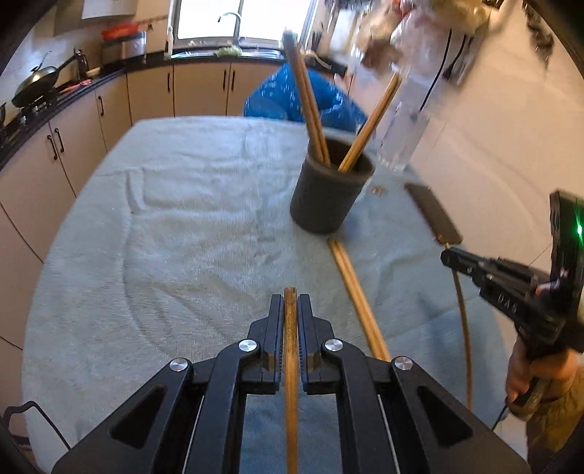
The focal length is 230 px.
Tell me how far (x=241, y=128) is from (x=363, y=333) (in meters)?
0.441

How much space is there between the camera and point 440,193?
534 millimetres

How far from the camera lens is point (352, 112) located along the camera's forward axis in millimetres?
597

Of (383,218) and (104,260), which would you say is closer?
(104,260)

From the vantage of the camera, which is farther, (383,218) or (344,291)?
(383,218)

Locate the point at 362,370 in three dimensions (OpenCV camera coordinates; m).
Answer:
(0.023, 0.042, 0.063)

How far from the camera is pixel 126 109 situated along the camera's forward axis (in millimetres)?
993

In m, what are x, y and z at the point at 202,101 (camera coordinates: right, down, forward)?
(-0.566, -0.908, 1.148)

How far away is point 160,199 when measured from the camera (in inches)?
10.45

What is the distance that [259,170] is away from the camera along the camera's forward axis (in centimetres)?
34.5

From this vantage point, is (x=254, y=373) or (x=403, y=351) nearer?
(x=254, y=373)

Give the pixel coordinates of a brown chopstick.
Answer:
(291, 364)

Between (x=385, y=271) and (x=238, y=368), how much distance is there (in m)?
0.250

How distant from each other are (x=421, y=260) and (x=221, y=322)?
288mm

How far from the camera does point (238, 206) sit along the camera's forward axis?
286 millimetres

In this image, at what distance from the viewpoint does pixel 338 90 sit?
0.667 metres

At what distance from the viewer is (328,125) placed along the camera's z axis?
56.2 centimetres

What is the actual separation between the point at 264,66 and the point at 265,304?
4.549 ft
